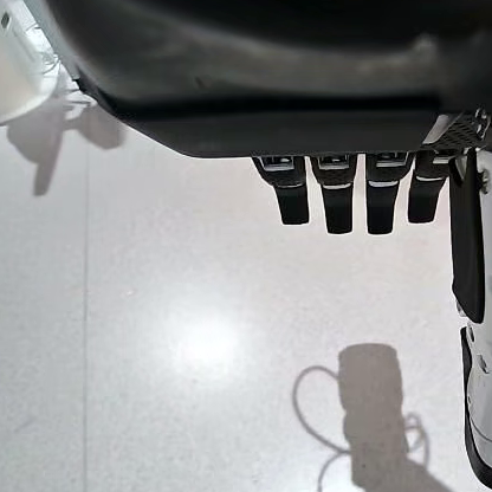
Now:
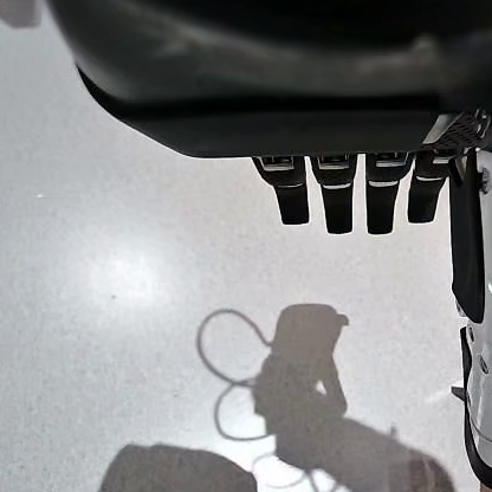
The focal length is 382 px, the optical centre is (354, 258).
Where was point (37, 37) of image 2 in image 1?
[123, 155]
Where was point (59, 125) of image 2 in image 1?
[144, 227]
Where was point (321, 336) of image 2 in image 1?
[394, 407]
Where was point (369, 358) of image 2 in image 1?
[449, 430]
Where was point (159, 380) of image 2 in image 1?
[239, 464]
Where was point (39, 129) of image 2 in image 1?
[128, 233]
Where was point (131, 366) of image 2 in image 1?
[213, 451]
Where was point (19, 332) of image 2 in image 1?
[115, 423]
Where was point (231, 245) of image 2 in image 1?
[297, 319]
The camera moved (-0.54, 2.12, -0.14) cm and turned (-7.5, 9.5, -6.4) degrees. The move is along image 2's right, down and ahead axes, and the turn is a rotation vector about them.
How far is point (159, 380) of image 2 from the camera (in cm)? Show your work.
Same point in image 1: (239, 464)
Lens distortion: small
Without the rotation = (239, 464) rotated by (7.5, -9.5, 6.4) degrees = (155, 398)
Disparity in y = 398 − 380 = 18 px
Pixels from centre = 398 − 258 = 140 px
Depth = (focal length × move down − pixels from centre × move ahead) ÷ disparity = (382 × 2.12 − 140 × (-0.14)) ÷ 18 = (809.84 − (-19.6)) ÷ 18 = 829.44 ÷ 18 = 46.1 cm
